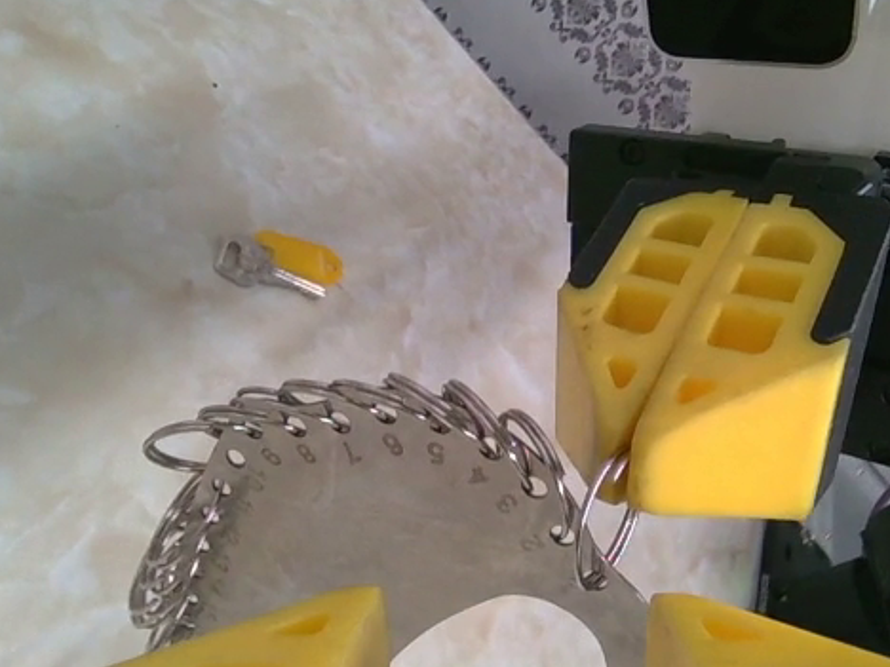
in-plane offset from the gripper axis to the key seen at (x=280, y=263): 0.113 meters left, then 0.045 meters down
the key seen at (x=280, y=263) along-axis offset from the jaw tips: 0.267 meters
